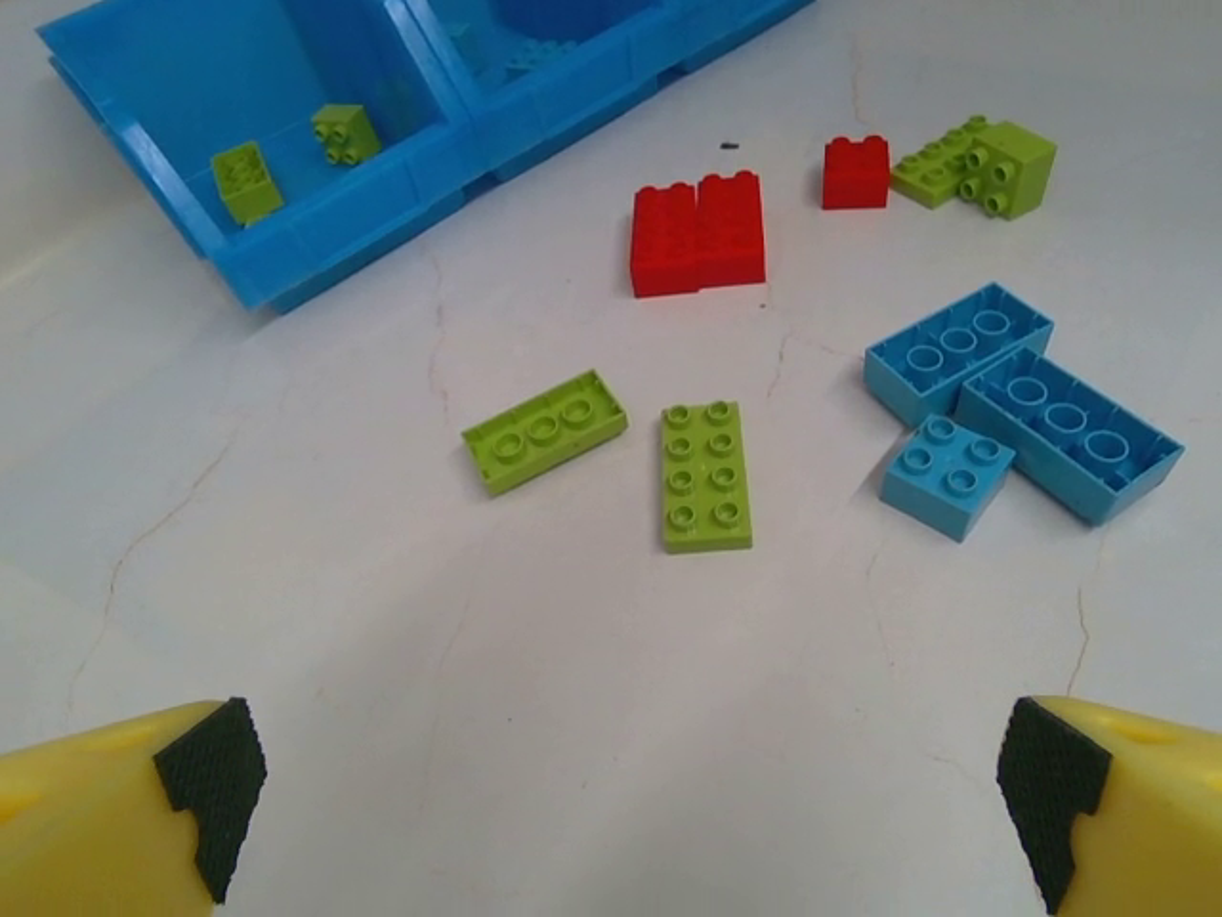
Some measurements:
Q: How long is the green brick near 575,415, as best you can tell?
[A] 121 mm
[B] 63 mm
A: B
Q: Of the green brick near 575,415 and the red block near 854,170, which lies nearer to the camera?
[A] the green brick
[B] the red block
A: A
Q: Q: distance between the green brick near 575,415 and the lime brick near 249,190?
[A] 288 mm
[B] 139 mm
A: A
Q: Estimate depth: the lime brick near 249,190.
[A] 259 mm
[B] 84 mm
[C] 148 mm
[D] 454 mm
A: D
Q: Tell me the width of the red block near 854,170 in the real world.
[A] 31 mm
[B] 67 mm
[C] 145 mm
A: A
